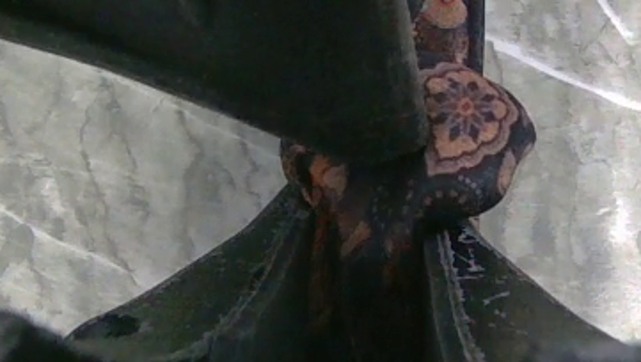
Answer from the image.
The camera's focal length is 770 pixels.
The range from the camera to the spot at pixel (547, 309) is 84 mm.
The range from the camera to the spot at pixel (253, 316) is 82 mm.
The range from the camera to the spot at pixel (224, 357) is 67 mm.
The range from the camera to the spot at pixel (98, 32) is 88 mm.
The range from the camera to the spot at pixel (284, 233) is 110 mm.
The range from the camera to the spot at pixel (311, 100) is 97 mm.
